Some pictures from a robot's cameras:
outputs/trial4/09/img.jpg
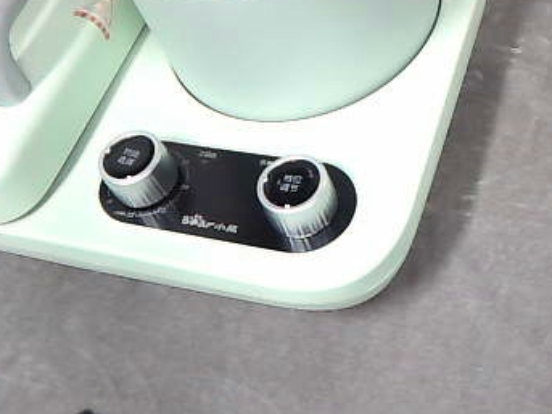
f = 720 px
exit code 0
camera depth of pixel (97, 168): 38.5 cm
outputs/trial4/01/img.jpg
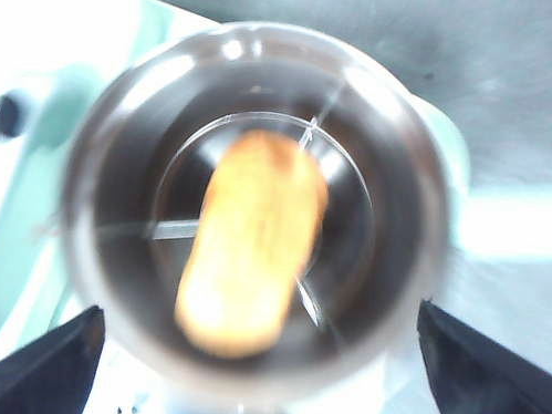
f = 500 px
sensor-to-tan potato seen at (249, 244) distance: 19.4 cm
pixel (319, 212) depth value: 21.3 cm
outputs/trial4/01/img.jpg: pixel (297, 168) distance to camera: 20.5 cm
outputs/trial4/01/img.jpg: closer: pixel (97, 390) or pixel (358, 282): pixel (358, 282)
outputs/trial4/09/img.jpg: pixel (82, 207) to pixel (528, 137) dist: 23.8 cm
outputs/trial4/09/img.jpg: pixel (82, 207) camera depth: 37.4 cm
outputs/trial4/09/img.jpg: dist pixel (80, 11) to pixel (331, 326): 21.4 cm
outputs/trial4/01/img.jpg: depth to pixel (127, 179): 21.9 cm
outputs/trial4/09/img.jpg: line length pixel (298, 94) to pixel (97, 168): 11.3 cm
